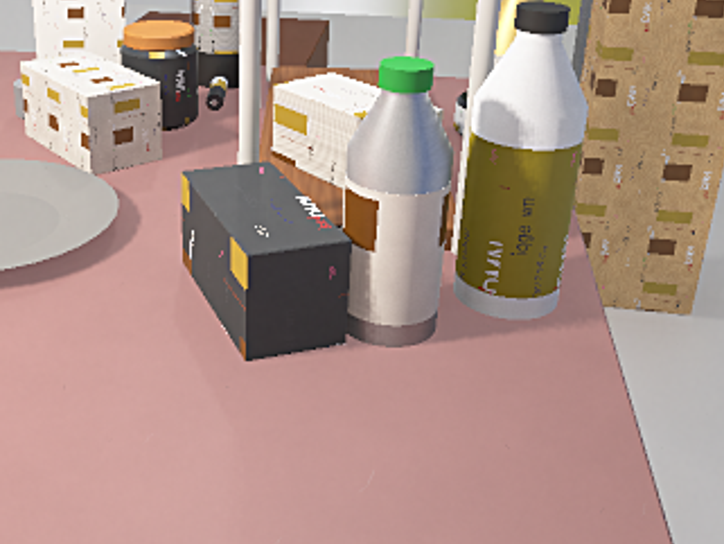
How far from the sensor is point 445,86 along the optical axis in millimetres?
1085

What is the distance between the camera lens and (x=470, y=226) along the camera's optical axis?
618 millimetres

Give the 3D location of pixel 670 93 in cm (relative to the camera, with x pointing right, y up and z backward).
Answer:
(66.2, 39.2, -218.6)

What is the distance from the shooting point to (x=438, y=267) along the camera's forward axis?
58.1cm

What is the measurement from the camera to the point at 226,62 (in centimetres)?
102.6

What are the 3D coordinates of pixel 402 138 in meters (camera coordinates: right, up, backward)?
(0.022, 0.074, -0.535)

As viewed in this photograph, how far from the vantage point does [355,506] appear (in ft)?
1.512

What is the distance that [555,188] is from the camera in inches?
23.30

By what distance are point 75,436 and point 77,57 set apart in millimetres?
491

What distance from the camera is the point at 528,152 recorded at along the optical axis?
577 millimetres

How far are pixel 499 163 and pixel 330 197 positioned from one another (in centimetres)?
18.7

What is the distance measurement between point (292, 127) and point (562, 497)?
0.403 metres

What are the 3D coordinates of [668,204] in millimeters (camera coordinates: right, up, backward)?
(685, 159, -2302)

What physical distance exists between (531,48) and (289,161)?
278 mm

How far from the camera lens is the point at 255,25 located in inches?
24.47

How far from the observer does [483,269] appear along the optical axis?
0.620m
